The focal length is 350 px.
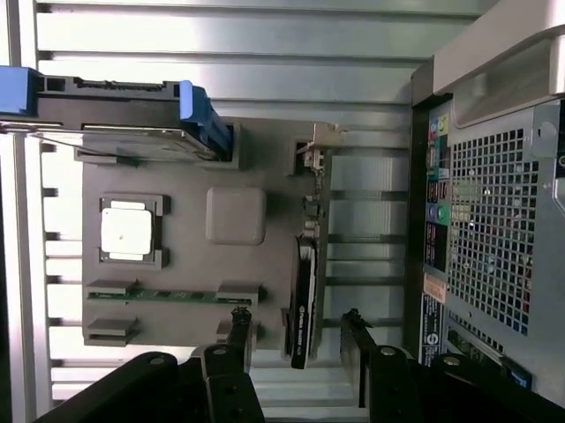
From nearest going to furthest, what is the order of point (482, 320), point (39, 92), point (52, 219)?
1. point (39, 92)
2. point (482, 320)
3. point (52, 219)

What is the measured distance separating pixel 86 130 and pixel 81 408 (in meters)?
0.128

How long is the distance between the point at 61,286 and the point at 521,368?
0.360 m

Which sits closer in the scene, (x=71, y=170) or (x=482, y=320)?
(x=482, y=320)

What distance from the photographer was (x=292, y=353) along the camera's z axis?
0.249 metres

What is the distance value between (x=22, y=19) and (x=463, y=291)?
42.5cm

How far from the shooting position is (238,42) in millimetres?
306

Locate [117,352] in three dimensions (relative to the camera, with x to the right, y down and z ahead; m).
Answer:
(-0.155, 0.130, 0.325)

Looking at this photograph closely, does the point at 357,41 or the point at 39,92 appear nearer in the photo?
the point at 39,92

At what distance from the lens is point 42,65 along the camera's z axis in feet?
1.005

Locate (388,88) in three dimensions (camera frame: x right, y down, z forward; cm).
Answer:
(9.6, -11.4, 30.9)

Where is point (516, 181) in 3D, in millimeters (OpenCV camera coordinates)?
(130, -19, 191)

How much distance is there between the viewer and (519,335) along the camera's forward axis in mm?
186

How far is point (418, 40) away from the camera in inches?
12.05

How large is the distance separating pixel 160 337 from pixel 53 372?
0.113 meters

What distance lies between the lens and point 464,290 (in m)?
0.241

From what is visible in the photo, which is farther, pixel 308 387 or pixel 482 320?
pixel 308 387

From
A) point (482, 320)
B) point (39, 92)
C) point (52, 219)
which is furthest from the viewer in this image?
point (52, 219)

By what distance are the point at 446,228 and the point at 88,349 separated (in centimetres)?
33.6

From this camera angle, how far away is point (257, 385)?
330 mm

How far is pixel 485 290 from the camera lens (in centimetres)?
22.1

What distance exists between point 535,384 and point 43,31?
441mm

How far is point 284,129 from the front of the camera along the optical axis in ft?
1.003
